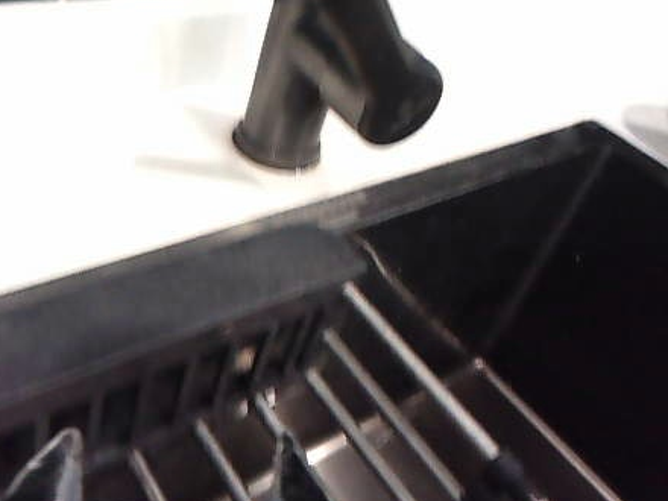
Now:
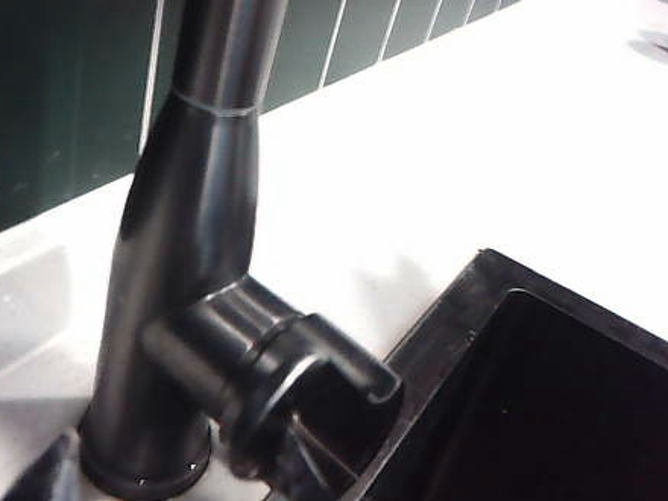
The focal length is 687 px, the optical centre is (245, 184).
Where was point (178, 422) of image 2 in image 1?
[302, 114]
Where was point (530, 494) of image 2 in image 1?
[586, 329]
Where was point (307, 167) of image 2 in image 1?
[447, 33]
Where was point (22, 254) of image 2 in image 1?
[221, 8]
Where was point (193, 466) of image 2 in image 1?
[305, 158]
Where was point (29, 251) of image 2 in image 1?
[226, 8]
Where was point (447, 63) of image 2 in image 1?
out of view
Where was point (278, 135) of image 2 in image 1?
out of view
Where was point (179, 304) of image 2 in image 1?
[313, 13]
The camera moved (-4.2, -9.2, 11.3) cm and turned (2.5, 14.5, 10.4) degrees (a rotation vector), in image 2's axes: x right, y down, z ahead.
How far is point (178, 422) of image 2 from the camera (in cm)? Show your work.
In image 1: (302, 114)
Lens distortion: small
With the camera's turn undone = (302, 114) rotated by (-2.5, -14.5, -10.4) degrees = (117, 150)
Parallax in y = 150 - 422 = -272 px
Pixels from centre = 150 - 184 = -34 px
Depth = (focal length × move down - pixels from centre × move ahead) / parallax = (687 × (-9.2) - (-34) × 11.3) / (-272) = (-6320.4 - (-384.2)) / (-272) = -5936.2 / (-272) = 21.8 cm
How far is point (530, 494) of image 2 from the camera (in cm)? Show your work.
In image 1: (586, 329)
Lens distortion: small
With the camera's turn undone = (586, 329) rotated by (-2.5, -14.5, -10.4) degrees = (413, 302)
Parallax in y = 302 - 494 = -192 px
Pixels from centre = 302 - 184 = 118 px
Depth = (focal length × move down - pixels from centre × move ahead) / parallax = (687 × (-9.2) - 118 × 11.3) / (-192) = (-6320.4 - 1333.4) / (-192) = -7653.8 / (-192) = 39.9 cm
